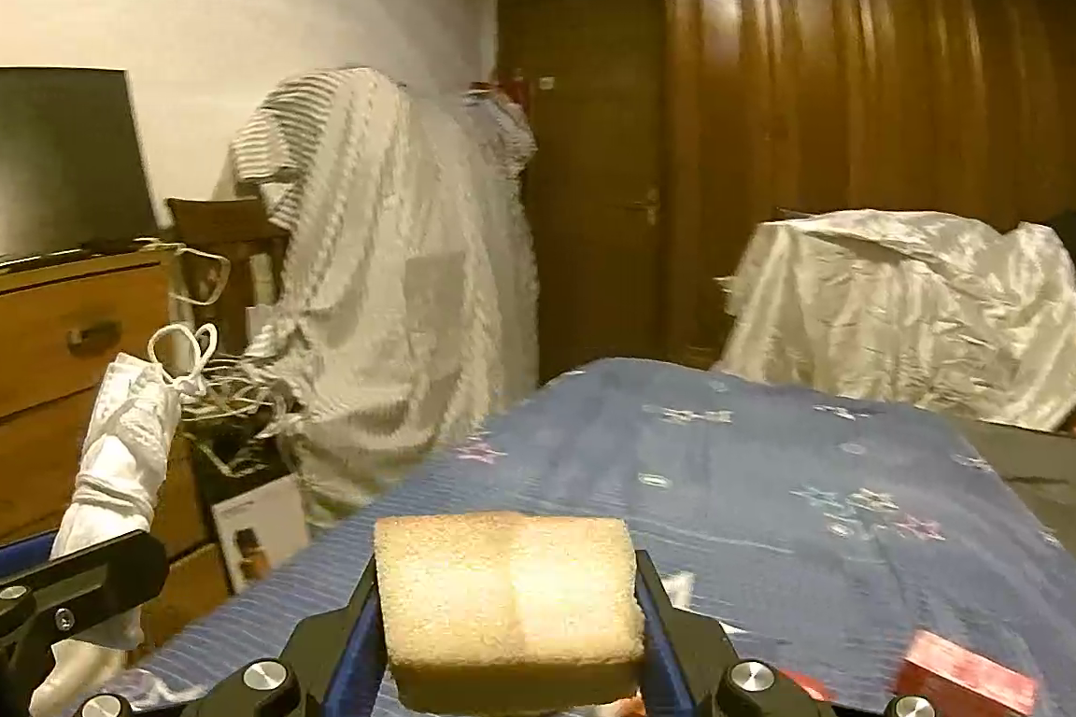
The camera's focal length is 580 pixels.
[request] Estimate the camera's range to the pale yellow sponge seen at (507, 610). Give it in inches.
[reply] around 3.6 inches
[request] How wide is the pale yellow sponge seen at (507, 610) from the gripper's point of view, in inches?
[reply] around 1.7 inches
